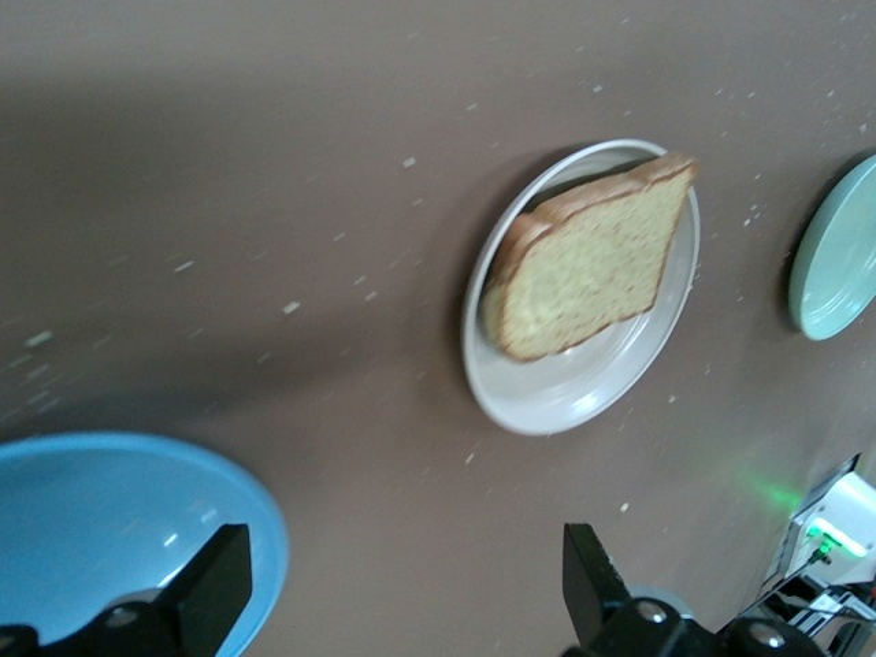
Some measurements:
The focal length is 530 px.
[request] If this photo were cut into a left photo and a right photo, which one, right or left, would the slice at (579, 263) mostly fit into?
A) right
B) left
[reply] A
[request] In the camera's view, shifting the gripper which way, right or left, would narrow the sideways gap to the slice at (579, 263)?
A) right
B) left
[reply] A
